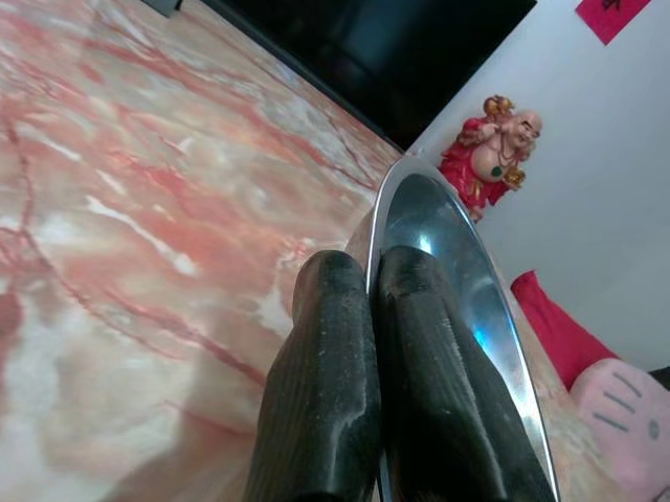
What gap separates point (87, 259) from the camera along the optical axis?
208 millimetres

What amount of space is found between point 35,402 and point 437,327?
0.16 meters

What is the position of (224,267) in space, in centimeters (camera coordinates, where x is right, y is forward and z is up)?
(-7.4, 27.0, -0.9)

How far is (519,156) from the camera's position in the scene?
1418mm

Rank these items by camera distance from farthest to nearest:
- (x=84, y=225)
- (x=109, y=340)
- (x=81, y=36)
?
(x=81, y=36)
(x=84, y=225)
(x=109, y=340)

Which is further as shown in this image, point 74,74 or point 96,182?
point 74,74

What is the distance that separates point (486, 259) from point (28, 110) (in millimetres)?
285

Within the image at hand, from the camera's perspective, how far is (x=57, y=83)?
292mm

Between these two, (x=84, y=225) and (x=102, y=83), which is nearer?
(x=84, y=225)

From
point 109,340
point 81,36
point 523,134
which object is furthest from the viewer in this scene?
point 523,134

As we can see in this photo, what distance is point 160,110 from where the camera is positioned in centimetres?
36.0

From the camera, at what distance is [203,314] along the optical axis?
23.0cm

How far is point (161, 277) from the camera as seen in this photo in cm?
23.1

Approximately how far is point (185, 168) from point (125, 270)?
0.13 metres

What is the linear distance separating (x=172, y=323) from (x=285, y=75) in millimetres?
620

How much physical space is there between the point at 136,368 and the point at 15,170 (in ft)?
0.42

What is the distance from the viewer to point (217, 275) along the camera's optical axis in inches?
10.22

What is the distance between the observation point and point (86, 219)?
0.741 feet

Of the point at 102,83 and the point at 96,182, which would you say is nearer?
the point at 96,182

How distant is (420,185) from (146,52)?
0.38 meters

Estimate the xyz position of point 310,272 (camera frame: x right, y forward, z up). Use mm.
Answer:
(-6, 87, -4)

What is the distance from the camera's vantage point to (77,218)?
0.22 meters

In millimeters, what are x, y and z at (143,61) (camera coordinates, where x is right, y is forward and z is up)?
(-191, 408, 188)
